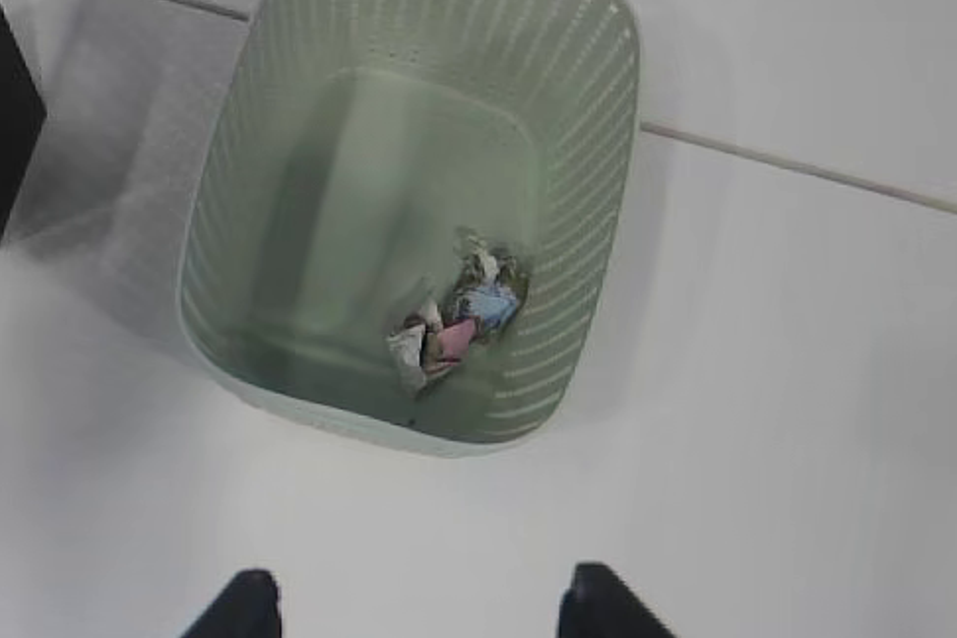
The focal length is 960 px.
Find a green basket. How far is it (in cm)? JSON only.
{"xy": [418, 99], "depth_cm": 47.1}
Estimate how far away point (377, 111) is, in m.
0.467
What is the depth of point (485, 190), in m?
0.466
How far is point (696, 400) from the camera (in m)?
0.458
